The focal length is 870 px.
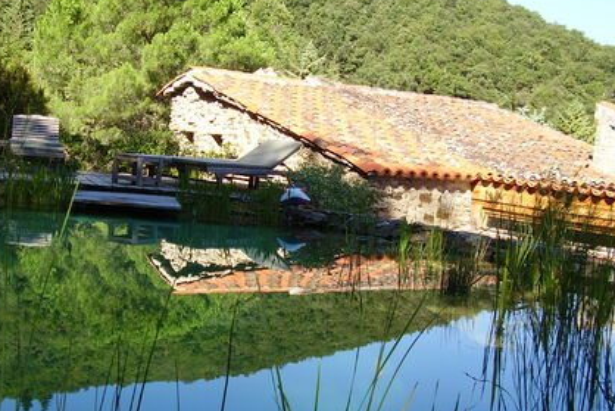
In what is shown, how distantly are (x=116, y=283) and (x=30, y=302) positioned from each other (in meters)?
1.10

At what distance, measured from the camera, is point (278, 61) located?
1101 inches

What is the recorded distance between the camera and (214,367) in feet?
14.0

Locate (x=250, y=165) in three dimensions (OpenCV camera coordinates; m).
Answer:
(-0.80, -0.56, 12.36)

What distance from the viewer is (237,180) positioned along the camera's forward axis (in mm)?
15608

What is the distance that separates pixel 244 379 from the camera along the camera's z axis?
13.6ft

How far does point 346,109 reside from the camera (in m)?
17.4

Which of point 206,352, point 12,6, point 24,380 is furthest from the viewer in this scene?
point 12,6

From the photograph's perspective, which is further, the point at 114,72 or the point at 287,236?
the point at 114,72

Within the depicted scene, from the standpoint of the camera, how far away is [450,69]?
27582mm

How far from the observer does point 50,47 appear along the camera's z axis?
810 inches

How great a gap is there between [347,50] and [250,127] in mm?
13908

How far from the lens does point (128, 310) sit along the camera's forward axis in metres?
5.24

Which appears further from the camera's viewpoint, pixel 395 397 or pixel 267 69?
pixel 267 69

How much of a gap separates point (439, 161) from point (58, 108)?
901cm

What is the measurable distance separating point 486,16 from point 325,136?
16.6 metres

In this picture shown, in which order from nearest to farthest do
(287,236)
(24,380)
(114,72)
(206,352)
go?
1. (24,380)
2. (206,352)
3. (287,236)
4. (114,72)

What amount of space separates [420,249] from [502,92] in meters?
20.6

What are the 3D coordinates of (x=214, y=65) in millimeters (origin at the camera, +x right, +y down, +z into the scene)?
(-2214, -3309, 20664)

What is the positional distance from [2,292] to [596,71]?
84.7 ft

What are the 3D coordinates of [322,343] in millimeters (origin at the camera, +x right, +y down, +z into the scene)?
(88, 794, 4988)

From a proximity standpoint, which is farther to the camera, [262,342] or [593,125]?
[593,125]

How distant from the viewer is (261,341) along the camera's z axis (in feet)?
16.1
